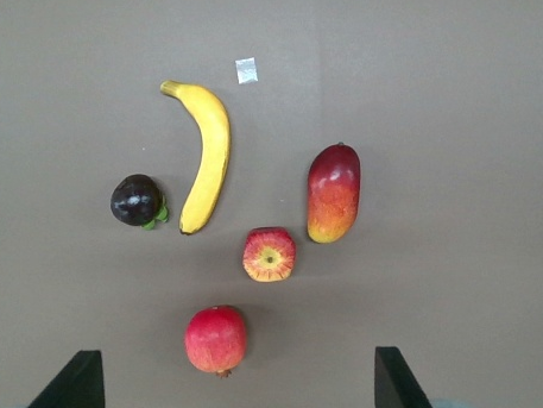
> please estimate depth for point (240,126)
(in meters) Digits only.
0.581
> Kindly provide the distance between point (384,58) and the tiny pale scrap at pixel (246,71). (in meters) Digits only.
0.174
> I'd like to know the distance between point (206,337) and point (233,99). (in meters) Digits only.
0.293
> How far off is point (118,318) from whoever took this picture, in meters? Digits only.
0.616
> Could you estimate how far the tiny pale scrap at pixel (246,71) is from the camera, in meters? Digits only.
0.571
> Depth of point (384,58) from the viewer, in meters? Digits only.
0.569
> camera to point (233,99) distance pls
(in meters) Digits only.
0.576
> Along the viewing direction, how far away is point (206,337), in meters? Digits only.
0.557
